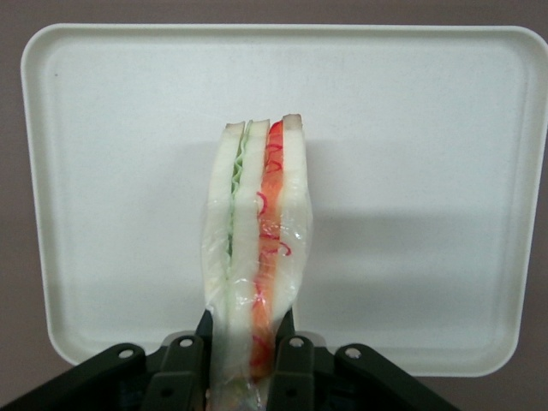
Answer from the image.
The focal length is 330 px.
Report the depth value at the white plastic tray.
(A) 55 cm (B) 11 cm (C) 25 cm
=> C
